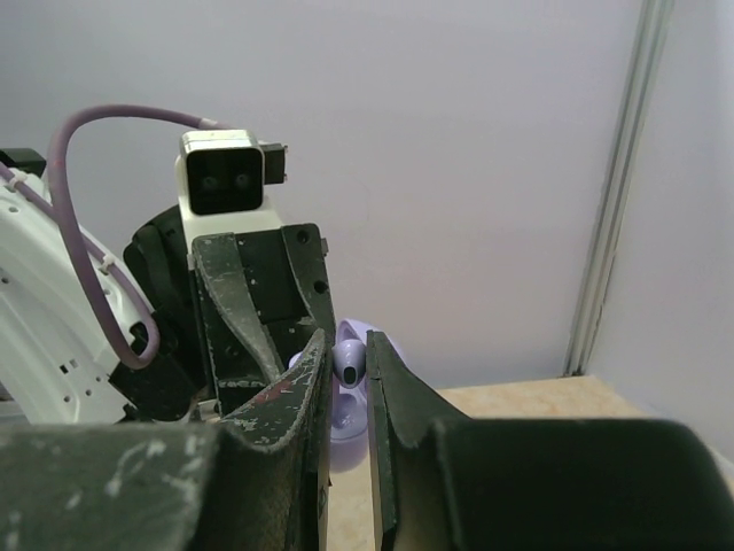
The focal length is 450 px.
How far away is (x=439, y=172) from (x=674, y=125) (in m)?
0.376

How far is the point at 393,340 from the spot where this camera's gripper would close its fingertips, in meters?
0.673

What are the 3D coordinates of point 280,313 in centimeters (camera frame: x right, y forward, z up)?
(-4.7, 24.4, -1.9)

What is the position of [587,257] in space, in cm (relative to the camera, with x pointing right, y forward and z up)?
(42.0, 85.0, 4.1)

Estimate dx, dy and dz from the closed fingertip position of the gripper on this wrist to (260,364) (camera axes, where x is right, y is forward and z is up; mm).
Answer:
(-41, 41, -16)

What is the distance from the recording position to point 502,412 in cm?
73.2

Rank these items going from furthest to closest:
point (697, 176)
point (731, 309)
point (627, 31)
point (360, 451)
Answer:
point (627, 31), point (697, 176), point (731, 309), point (360, 451)

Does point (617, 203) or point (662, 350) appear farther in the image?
point (617, 203)

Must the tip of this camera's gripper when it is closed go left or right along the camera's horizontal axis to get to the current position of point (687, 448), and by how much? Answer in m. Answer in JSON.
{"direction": "right", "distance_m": 0.028}

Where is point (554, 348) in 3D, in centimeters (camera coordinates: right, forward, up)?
(37.9, 90.5, -13.9)

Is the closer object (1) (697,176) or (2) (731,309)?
(2) (731,309)

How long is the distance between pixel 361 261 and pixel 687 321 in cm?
52.0

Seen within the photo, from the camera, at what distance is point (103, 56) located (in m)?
0.577

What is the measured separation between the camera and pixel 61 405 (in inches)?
15.20

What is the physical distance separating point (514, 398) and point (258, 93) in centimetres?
63.5

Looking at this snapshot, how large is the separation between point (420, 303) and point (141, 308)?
21.40 inches

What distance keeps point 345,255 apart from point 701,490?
28.18 inches

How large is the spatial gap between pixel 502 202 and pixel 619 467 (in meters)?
0.786

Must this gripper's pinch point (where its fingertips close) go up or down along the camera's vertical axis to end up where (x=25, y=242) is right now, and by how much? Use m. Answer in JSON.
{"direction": "up", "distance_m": 0.048}

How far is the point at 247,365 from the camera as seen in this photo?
0.226 meters

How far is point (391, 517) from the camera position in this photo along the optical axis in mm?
69

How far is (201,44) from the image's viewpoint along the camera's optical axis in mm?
596

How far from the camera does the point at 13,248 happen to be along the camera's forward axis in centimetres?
33.9

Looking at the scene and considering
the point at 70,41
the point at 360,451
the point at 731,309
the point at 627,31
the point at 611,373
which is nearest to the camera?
the point at 360,451

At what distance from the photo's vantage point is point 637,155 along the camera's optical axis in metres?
0.774

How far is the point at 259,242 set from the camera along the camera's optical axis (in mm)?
249

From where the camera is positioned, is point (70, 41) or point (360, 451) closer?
point (360, 451)
